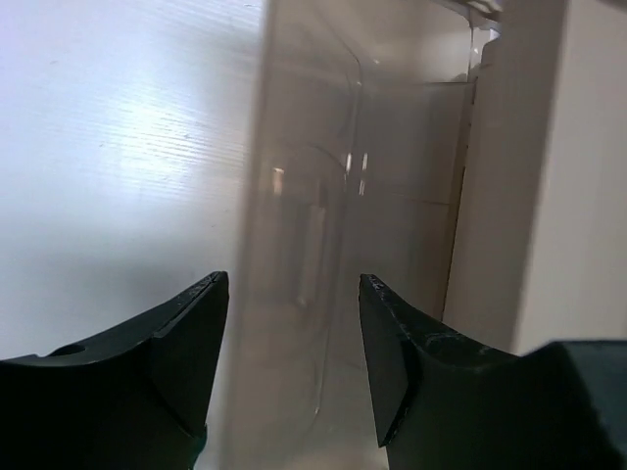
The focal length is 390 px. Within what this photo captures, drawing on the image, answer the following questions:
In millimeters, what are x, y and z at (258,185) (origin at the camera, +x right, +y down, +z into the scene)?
(-49, -54, 392)

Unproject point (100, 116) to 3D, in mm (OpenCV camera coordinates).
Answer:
(-181, -108, 336)

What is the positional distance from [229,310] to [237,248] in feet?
0.215

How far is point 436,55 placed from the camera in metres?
0.445

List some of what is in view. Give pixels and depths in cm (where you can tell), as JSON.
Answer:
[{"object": "lid", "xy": [323, 196], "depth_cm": 41.9}, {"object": "beige tray wall", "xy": [533, 176]}]

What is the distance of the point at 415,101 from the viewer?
0.442m

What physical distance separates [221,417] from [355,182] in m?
0.292

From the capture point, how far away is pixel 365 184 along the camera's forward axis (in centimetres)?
43.4

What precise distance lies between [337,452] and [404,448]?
1.449 ft

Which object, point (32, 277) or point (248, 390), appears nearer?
point (32, 277)

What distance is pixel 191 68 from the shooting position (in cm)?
35.8

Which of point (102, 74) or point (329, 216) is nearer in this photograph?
point (102, 74)

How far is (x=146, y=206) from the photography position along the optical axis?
35.8 centimetres

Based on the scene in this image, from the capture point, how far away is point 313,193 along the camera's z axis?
1.359ft

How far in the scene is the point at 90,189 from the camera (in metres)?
0.340

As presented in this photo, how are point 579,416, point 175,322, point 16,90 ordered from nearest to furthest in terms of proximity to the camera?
point 579,416, point 175,322, point 16,90

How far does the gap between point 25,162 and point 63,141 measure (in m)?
0.034

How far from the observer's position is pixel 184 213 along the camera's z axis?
371 millimetres
